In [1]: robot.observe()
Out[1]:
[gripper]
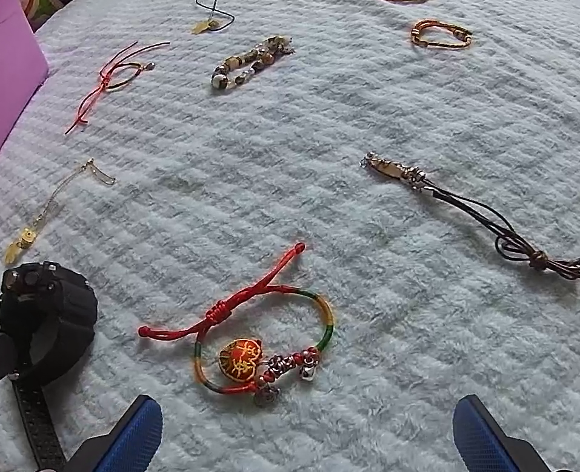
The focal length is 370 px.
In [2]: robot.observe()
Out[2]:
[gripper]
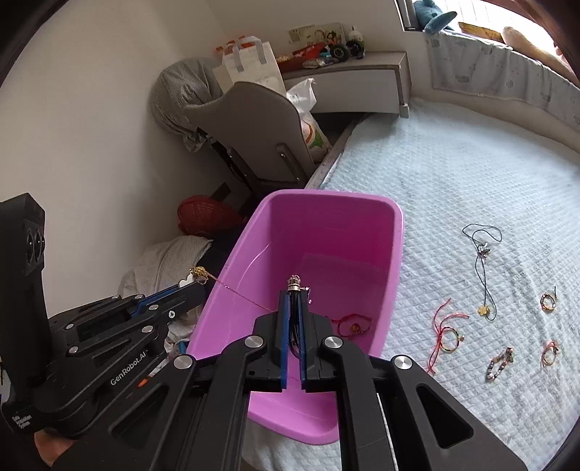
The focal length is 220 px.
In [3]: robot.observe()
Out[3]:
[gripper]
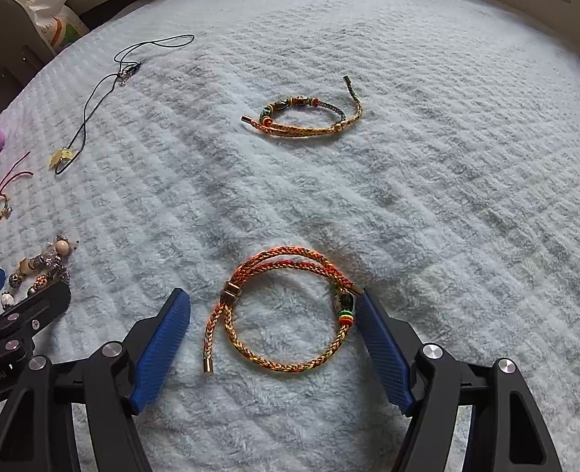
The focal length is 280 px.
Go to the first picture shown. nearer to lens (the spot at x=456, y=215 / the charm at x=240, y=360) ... the charm at x=240, y=360
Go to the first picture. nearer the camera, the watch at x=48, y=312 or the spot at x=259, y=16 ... the watch at x=48, y=312
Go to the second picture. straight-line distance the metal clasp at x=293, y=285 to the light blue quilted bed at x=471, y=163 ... 75.7 centimeters
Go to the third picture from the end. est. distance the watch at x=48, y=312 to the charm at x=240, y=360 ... 10.5 centimeters
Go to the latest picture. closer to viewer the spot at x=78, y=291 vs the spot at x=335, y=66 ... the spot at x=78, y=291
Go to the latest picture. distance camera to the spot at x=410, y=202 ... 13.3 centimeters
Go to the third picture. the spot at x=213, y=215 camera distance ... 13.6 centimeters
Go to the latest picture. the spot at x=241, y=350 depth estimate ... 10.2 centimeters
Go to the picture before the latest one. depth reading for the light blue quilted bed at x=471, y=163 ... 51.2 centimeters
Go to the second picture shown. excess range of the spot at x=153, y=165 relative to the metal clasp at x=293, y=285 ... 77.2 centimeters
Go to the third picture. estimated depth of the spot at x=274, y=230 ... 12.9 centimeters
